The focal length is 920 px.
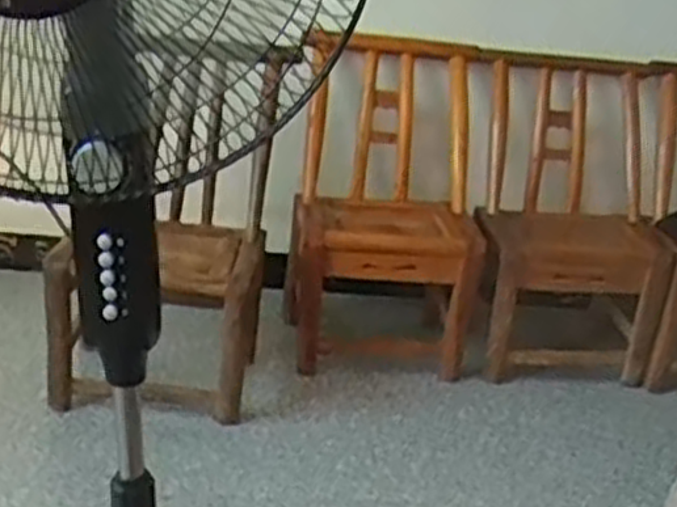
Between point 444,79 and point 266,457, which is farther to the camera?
point 444,79

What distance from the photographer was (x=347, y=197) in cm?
199.6

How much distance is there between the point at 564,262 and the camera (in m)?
1.831

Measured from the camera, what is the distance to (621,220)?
189.9 centimetres

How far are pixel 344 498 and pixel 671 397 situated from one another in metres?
0.777

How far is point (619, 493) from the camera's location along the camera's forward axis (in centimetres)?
156.9

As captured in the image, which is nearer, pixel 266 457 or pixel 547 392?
pixel 266 457

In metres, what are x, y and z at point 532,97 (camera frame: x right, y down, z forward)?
(0.396, -0.318, 1.916)

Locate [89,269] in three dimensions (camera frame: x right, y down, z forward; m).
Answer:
(-0.209, 0.013, 0.772)

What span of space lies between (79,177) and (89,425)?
96.6 centimetres

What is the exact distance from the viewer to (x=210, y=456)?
1.552m

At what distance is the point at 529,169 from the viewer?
2.005 m

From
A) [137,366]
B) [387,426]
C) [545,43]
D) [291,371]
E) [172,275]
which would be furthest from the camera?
[545,43]

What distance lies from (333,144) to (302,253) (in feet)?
0.928

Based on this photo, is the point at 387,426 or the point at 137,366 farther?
the point at 387,426

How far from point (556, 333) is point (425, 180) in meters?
0.521

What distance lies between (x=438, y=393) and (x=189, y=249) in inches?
23.07

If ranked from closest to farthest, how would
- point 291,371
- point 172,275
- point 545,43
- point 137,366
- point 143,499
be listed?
point 137,366
point 143,499
point 172,275
point 291,371
point 545,43

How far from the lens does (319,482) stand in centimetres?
151.8

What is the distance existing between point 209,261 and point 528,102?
2.471 feet

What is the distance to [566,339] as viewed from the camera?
88.65 inches

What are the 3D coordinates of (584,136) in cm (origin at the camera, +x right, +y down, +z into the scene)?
(52.9, -25.0, 200.6)

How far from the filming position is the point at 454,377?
1907 millimetres
